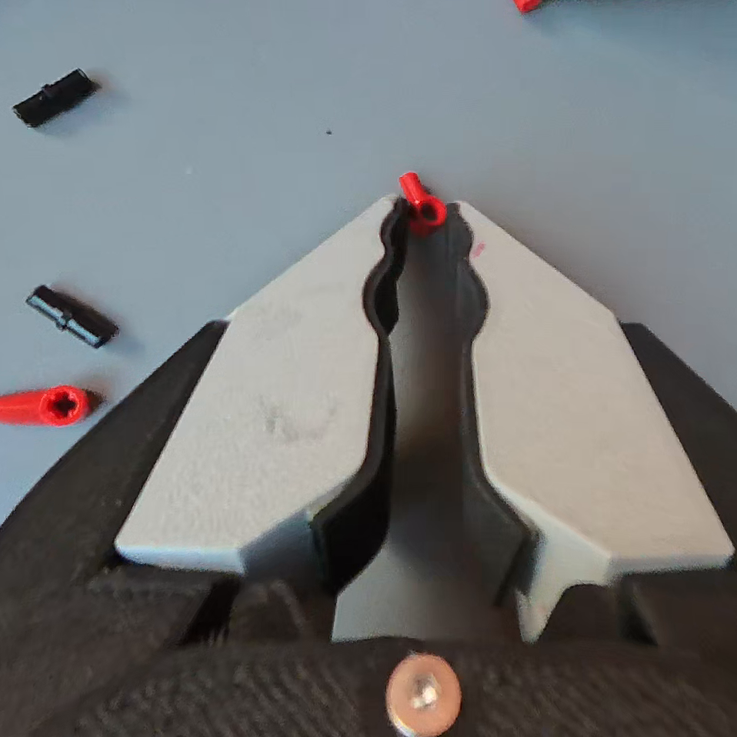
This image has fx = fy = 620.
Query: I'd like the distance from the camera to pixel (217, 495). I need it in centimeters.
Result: About 7.5 centimeters from the camera.
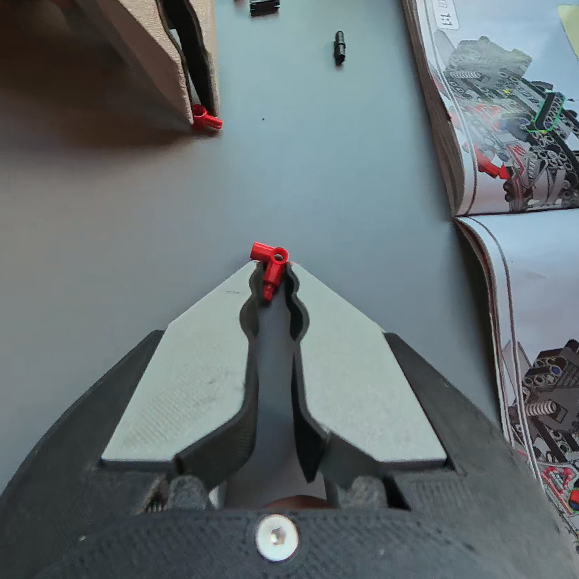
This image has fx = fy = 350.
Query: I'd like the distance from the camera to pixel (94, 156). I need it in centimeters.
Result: About 16.2 centimeters from the camera.
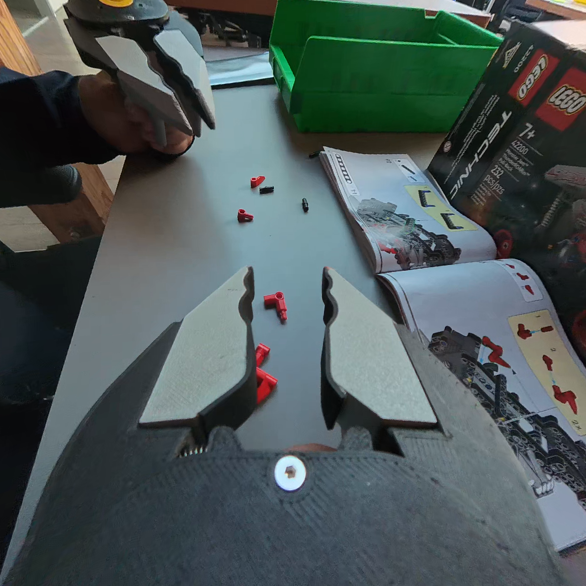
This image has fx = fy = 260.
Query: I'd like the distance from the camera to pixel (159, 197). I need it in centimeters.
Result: About 26.8 centimeters from the camera.
